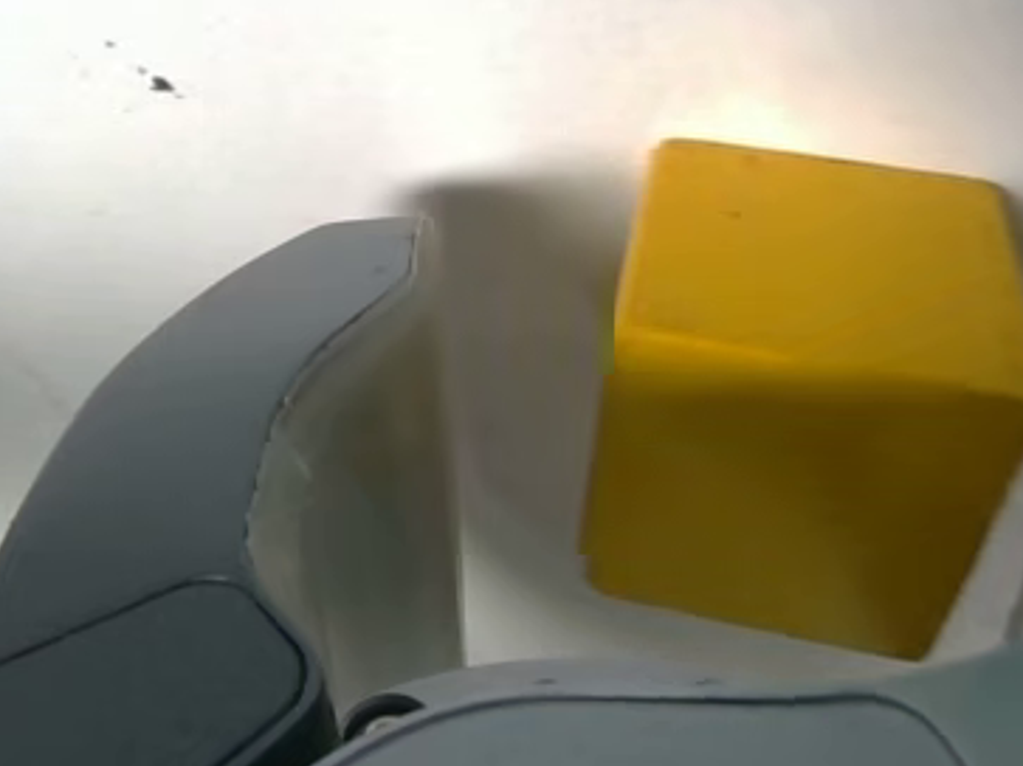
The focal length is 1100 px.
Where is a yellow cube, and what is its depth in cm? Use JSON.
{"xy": [815, 390], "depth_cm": 10.5}
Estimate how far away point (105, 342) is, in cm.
18.6
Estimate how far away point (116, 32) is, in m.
0.15
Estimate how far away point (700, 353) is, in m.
0.11
